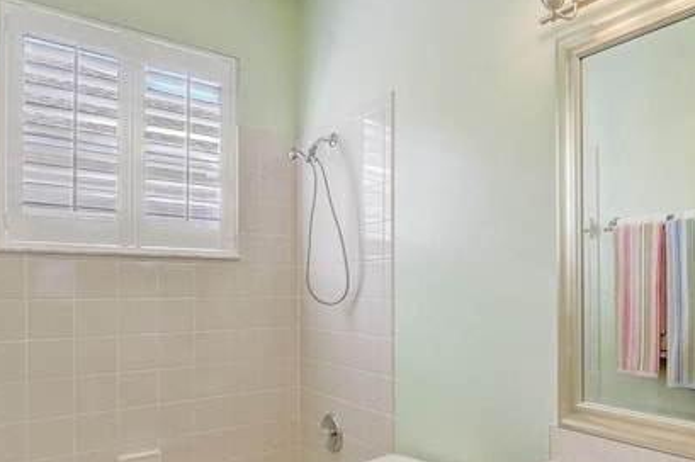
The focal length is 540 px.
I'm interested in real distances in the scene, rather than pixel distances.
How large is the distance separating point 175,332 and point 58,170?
763 mm

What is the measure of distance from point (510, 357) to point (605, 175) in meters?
0.57

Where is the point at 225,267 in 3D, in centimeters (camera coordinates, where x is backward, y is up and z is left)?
(-250, -17, 54)

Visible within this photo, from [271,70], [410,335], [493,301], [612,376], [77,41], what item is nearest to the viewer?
[612,376]

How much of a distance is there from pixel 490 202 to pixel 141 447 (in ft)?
5.68

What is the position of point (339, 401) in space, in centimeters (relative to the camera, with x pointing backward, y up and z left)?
(-231, -75, 3)

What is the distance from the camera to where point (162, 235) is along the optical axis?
7.79ft

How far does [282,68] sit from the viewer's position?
2.75 m

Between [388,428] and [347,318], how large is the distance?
19.9 inches

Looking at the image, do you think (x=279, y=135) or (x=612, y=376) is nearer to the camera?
(x=612, y=376)

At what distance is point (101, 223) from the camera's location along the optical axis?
2.26 m

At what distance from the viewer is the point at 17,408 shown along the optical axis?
207 cm

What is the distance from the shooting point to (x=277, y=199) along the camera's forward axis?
2.67 m

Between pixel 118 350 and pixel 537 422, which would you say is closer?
pixel 537 422

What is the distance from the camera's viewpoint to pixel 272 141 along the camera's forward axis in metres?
2.69

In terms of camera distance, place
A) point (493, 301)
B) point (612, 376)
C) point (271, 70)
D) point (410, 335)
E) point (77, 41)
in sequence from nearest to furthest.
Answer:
1. point (612, 376)
2. point (493, 301)
3. point (410, 335)
4. point (77, 41)
5. point (271, 70)

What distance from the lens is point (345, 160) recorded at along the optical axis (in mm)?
2351

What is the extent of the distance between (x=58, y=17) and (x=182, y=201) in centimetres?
79

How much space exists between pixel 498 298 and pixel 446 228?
0.33 m

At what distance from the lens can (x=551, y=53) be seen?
1442 millimetres

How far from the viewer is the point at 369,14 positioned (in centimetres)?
225

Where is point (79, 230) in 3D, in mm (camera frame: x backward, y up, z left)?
(-2219, -5, 1019)

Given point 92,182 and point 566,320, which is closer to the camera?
point 566,320
